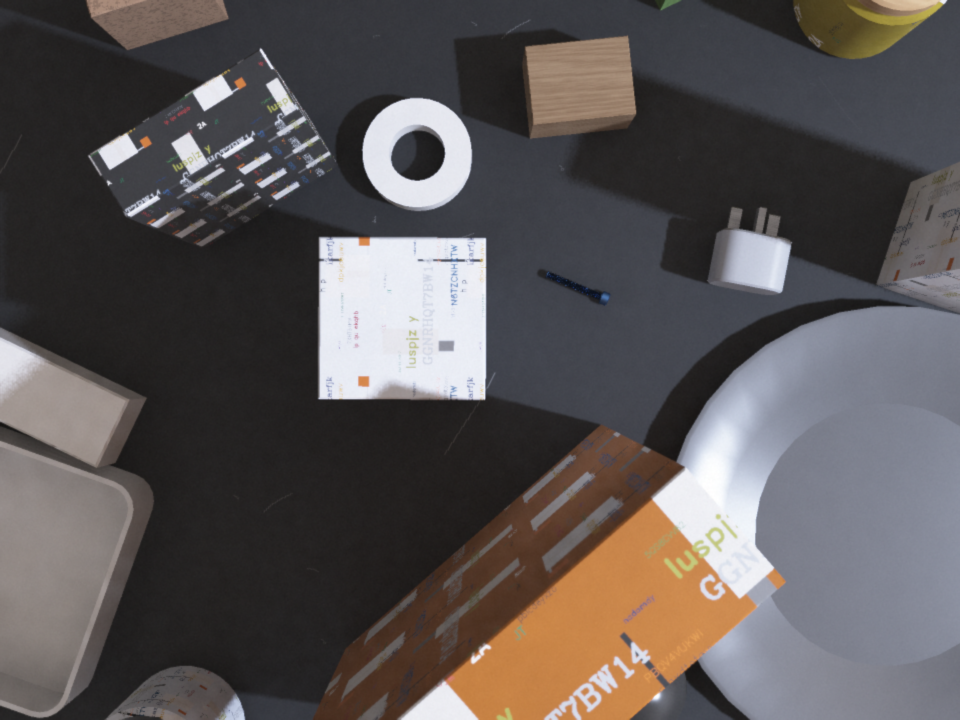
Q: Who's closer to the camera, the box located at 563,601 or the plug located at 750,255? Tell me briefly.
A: The box is nearer the lens.
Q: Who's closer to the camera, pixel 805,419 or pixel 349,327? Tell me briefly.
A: Pixel 349,327 is nearer the lens.
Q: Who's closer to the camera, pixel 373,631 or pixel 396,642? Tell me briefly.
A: Pixel 396,642 is nearer the lens.
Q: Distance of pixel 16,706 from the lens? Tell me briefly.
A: It's about 71.0 centimeters away.
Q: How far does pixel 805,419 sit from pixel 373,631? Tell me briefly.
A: Somewhere around 27.4 centimeters.
